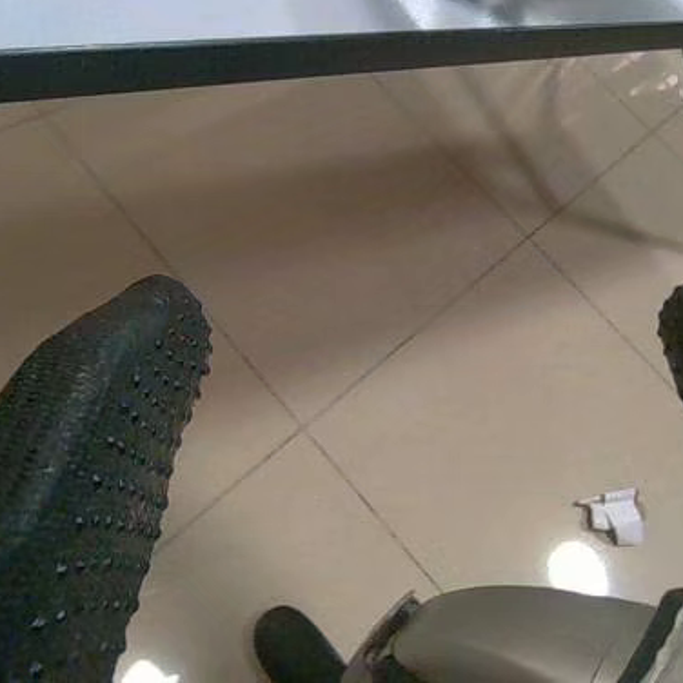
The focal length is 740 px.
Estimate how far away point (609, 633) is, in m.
0.357
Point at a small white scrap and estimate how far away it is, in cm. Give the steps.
Location: (614, 514)
Edge pixels: (604, 493), (617, 545)
Apparent size = √((617 − 604)² + (545 − 493)²) = 54 px
Actual size ≈ 6.8 cm
Distance from the camera = focal length × actual size / apparent size = 740 × 6.8 / 54 = 93.2 cm
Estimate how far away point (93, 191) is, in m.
0.910
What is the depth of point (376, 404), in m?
0.934
